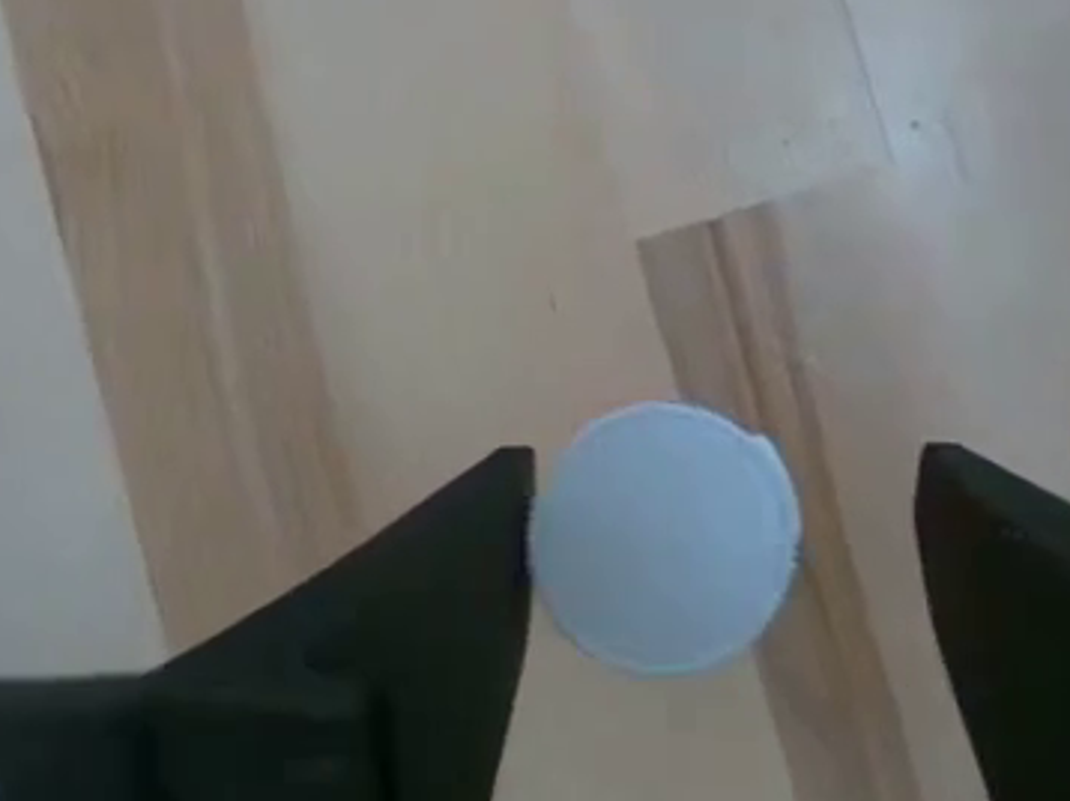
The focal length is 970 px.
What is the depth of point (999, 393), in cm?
15.3
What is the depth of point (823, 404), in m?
0.15
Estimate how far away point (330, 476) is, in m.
0.15
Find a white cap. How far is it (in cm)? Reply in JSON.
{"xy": [662, 545], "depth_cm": 9.2}
